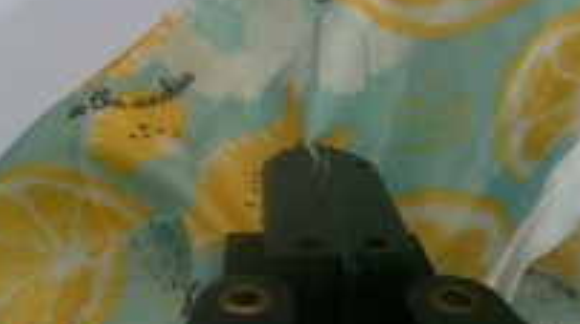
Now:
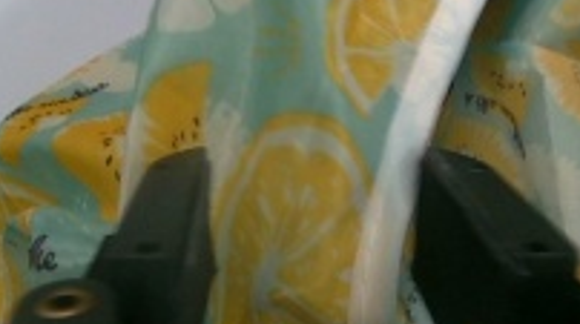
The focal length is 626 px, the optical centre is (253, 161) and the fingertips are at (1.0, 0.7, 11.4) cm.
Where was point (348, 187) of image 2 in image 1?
[484, 249]
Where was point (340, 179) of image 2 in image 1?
[477, 246]
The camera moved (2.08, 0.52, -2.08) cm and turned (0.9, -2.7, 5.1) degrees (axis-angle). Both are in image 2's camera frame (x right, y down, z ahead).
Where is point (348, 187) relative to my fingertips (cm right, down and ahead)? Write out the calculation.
Same point in image 1: (484, 249)
Lens distortion: small
Without the rotation = (484, 249) rotated by (-0.9, 2.7, -5.1) degrees = (526, 238)
Disparity in x = 526 - 348 = 178 px
Pixels from centre = 526 - 253 = 273 px
Depth = (focal length * move right - pixels from centre * move ahead) / disparity = (626 * 2.08 - 273 * (-2.08)) / 178 = (1302.08 - (-567.84)) / 178 = 1869.92 / 178 = 10.5 cm
Right of the camera = (x - centre x) * depth / focal length = (348 - 253) * 10.5 / 626 = 1.6 cm
Down from the camera = (y - centre y) * depth / focal length = (187 - 161) * 10.5 / 626 = 0.4 cm
Offset = (right, down, depth) - fingertips = (1.6, 0.4, 10.5) - (1.0, 0.7, 11.4) = (0.6, -0.3, -0.9) cm
Between the fingers? yes
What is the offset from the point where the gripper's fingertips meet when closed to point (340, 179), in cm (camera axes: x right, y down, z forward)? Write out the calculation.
Same point in image 1: (477, 246)
Lens distortion: small
Without the rotation = (477, 246) rotated by (-0.9, 2.7, -5.1) degrees = (519, 236)
Disparity in x = 519 - 340 = 179 px
Pixels from centre = 519 - 253 = 266 px
Depth = (focal length * move right - pixels from centre * move ahead) / disparity = (626 * 2.08 - 266 * (-2.08)) / 179 = (1302.08 - (-553.28)) / 179 = 1855.36 / 179 = 10.4 cm
Right of the camera = (x - centre x) * depth / focal length = (340 - 253) * 10.4 / 626 = 1.4 cm
Down from the camera = (y - centre y) * depth / focal length = (179 - 161) * 10.4 / 626 = 0.3 cm
Offset = (right, down, depth) - fingertips = (1.4, 0.3, 10.4) - (1.0, 0.7, 11.4) = (0.4, -0.4, -1.0) cm
Between the fingers? yes
